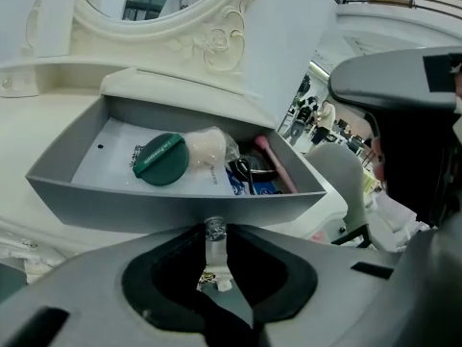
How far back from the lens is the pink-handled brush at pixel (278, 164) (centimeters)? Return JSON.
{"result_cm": 18.3}

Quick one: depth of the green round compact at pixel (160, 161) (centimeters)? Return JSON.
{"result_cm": 13.6}

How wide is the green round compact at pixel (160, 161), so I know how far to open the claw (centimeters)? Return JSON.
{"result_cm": 5.9}

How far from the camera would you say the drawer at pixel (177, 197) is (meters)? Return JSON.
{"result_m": 0.096}

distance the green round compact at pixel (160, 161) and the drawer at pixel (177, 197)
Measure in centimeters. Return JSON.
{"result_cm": 5.3}

